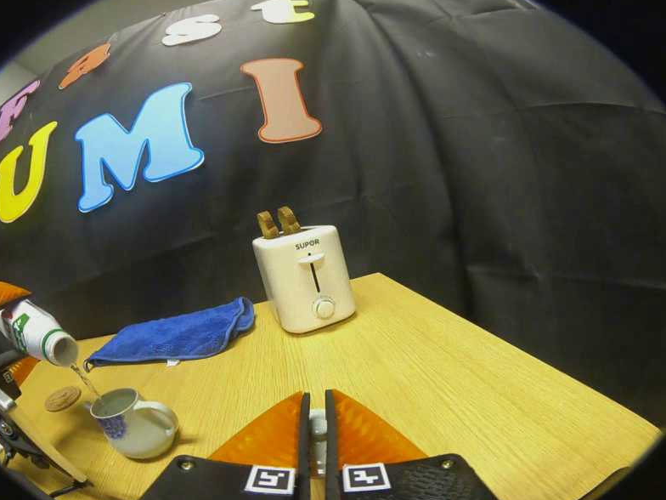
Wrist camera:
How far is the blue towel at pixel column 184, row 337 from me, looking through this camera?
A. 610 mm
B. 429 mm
B.
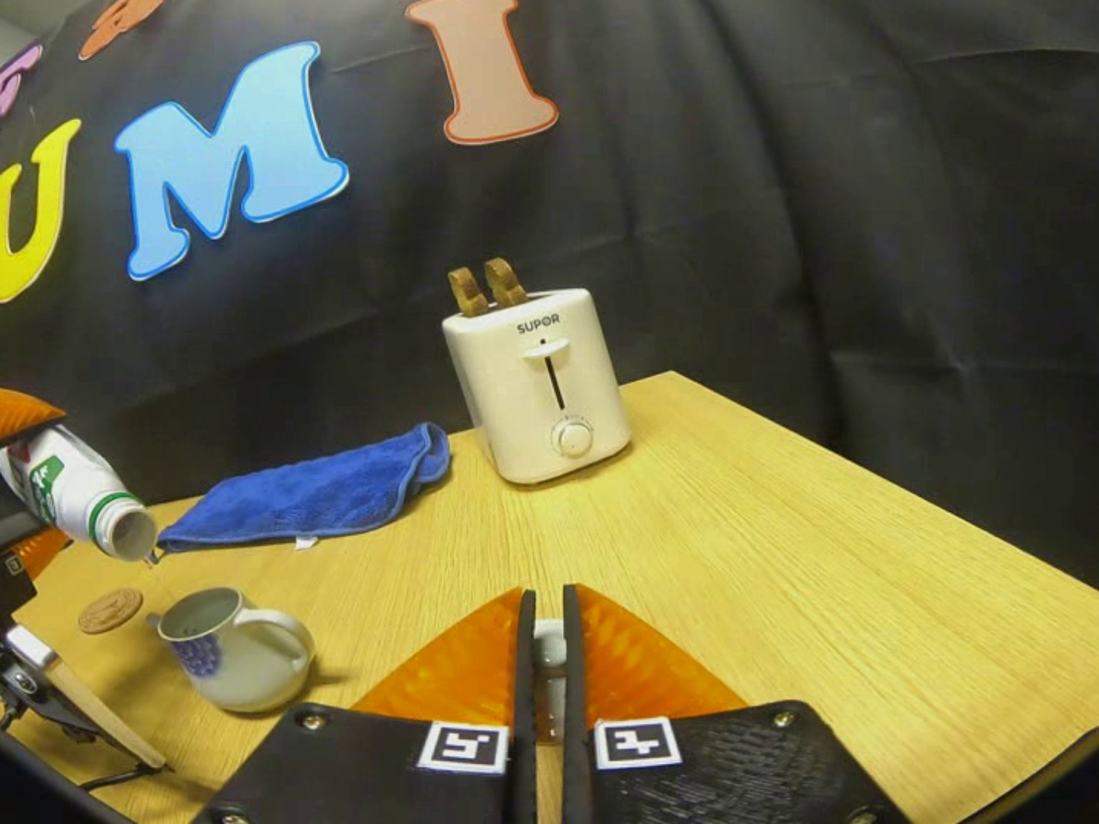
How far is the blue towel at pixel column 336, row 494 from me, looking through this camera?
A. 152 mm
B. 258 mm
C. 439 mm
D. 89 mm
C.
